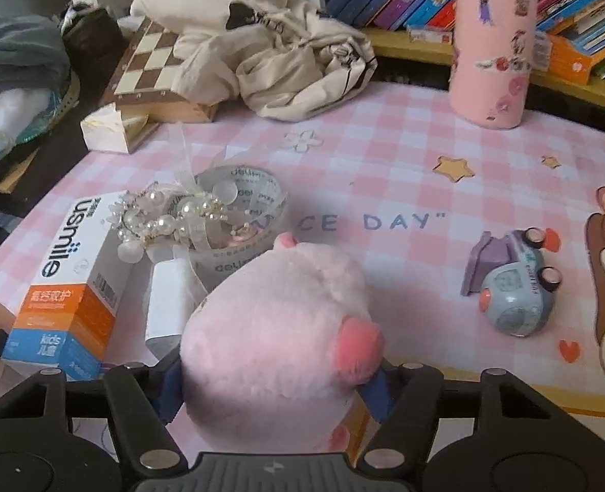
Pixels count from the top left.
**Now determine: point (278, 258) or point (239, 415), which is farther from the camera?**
point (278, 258)

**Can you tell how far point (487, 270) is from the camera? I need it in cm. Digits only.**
20.0

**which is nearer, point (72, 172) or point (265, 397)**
point (265, 397)

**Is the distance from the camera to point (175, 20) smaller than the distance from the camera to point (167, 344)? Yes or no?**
No

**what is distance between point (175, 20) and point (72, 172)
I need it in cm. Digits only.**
20.5

